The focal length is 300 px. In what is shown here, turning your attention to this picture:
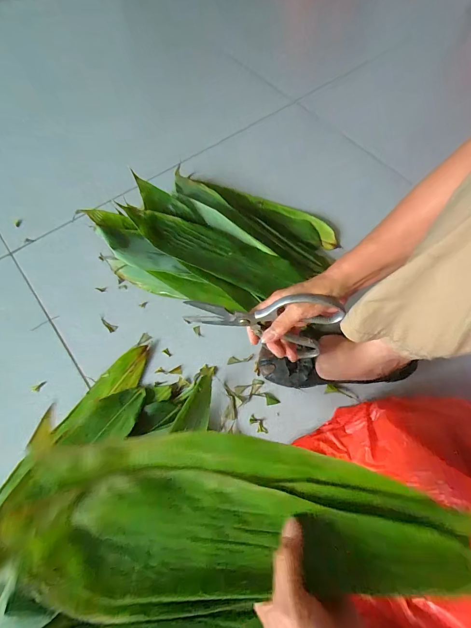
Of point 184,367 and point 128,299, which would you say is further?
point 128,299

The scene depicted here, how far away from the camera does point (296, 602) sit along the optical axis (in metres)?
0.21

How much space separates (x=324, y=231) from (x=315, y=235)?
2.3 cm

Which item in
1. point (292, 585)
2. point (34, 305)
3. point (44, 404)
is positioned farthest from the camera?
point (34, 305)

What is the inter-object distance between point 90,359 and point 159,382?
13.1 cm

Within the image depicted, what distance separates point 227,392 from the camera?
0.49m

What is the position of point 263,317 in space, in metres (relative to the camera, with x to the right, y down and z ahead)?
(0.036, 0.004, 0.380)

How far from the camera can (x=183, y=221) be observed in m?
0.56

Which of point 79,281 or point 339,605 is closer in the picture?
point 339,605

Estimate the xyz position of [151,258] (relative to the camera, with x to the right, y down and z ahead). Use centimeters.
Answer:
(-14.7, -9.8, 51.7)

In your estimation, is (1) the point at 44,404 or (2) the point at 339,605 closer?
(2) the point at 339,605

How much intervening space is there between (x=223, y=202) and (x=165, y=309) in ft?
0.83

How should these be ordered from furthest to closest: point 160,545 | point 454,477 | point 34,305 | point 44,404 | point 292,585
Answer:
1. point 34,305
2. point 44,404
3. point 454,477
4. point 160,545
5. point 292,585

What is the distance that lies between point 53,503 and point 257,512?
6.72 inches

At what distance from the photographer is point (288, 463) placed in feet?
0.87

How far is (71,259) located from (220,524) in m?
0.55

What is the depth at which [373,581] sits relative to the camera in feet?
0.77

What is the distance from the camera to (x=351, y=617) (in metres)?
0.22

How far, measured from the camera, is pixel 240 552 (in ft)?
0.80

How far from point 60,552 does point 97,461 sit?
6.5 centimetres

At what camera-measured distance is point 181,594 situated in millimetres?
226

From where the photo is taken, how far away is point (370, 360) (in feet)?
1.31

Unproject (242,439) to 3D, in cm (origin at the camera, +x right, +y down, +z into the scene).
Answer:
(0.6, 11.3, 26.7)
